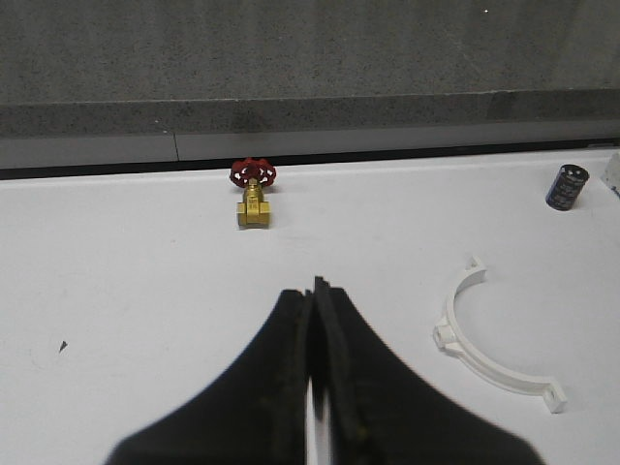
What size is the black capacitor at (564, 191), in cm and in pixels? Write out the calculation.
Physical span ~ 5.1 cm
Opposite edges: (557, 208), (577, 166)
Apparent span = sqrt((577 - 557)**2 + (208 - 166)**2) = 47 px
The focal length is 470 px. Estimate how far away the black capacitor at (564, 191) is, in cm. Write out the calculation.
Distance from the camera = focal length * physical span / apparent span = 470 * 5.1 / 47 = 51.0 cm
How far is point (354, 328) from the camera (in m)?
0.098
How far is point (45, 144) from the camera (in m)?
0.536
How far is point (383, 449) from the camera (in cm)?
5.8
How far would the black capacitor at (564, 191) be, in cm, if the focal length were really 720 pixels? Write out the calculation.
Distance from the camera = focal length * physical span / apparent span = 720 * 5.1 / 47 = 78.1 cm
